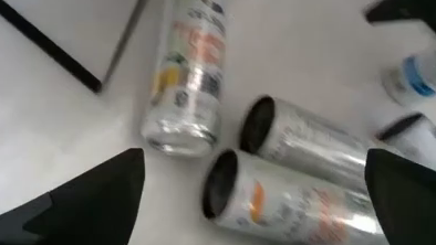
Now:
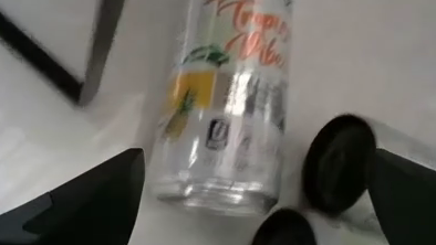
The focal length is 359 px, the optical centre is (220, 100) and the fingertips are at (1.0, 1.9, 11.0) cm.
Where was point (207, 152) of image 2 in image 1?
[175, 109]
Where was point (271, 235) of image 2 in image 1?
[219, 168]
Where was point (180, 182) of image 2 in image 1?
[160, 125]
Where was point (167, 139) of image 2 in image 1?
[153, 105]
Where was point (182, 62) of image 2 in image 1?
[159, 63]
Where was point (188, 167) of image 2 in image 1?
[165, 118]
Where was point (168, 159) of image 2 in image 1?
[154, 116]
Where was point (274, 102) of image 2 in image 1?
[213, 83]
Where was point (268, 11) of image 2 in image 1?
[208, 33]
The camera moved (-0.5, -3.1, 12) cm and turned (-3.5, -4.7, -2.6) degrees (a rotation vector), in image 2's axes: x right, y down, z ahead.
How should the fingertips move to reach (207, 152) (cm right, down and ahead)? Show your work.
Match in image 1: (175, 109)
Lens distortion: small
Without the rotation = (175, 109) rotated by (3.5, 4.7, 2.6) degrees = (205, 86)
Parallax in y = 86 − 152 = -66 px
Pixels from centre = 86 − 100 = -14 px
Depth = (focal length × move down − pixels from centre × move ahead) ÷ parallax = (359 × (-3.1) − (-14) × 12) ÷ (-66) = (-1112.9 − (-168)) ÷ (-66) = -944.9 ÷ (-66) = 14.3 cm
Right of the camera = (x − centre x) × depth ÷ focal length = (207 − 220) × 14.3 ÷ 359 = -0.5 cm
Down from the camera = (y − centre y) × depth ÷ focal length = (152 − 100) × 14.3 ÷ 359 = 2.1 cm
Offset = (right, down, depth) − fingertips = (-0.5, 2.1, 14.3) − (1.0, 1.9, 11.0) = (-1.5, 0.2, 3.3) cm
Is that point where the fingertips would close? no
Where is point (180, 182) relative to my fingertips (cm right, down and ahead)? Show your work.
Match in image 1: (160, 125)
Lens distortion: small
Without the rotation = (160, 125) rotated by (3.5, 4.7, 2.6) degrees = (189, 101)
Parallax in y = 101 − 182 = -81 px
Pixels from centre = 101 − 100 = 1 px
Depth = (focal length × move down − pixels from centre × move ahead) ÷ parallax = (359 × (-3.1) − 1 × 12) ÷ (-81) = (-1112.9 − 12) ÷ (-81) = -1124.9 ÷ (-81) = 13.9 cm
Right of the camera = (x − centre x) × depth ÷ focal length = (180 − 220) × 13.9 ÷ 359 = -1.5 cm
Down from the camera = (y − centre y) × depth ÷ focal length = (182 − 100) × 13.9 ÷ 359 = 3.2 cm
Offset = (right, down, depth) − fingertips = (-1.5, 3.2, 13.9) − (1.0, 1.9, 11.0) = (-2.5, 1.3, 2.9) cm
Is that point where the fingertips would close? no
